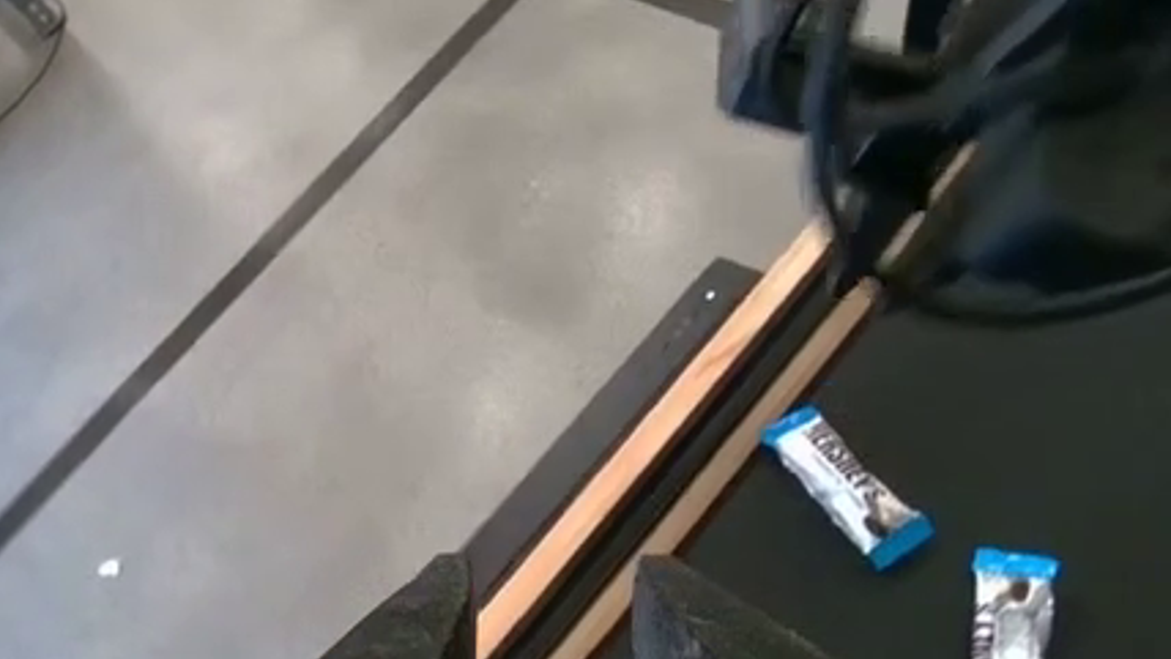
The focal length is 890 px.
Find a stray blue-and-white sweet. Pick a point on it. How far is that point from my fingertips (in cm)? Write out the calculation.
Where the fingertips would meet: at (564, 602), depth ≈ 11.0 cm
Stray blue-and-white sweet: at (874, 518), depth ≈ 42.2 cm
Forward = object depth - fingertip depth = 42.2 - 11.0 = 31.2 cm
Right of the fingertips ≈ 17.8 cm
Down from the fingertips ≈ 1.5 cm
Distance = sqrt(forward^2 + right^2 + down^2) = sqrt(31.2^2 + 17.8^2 + 1.5^2) = 36.0 cm
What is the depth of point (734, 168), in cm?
161.5
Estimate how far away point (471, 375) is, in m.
1.61
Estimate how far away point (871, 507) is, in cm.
42.6
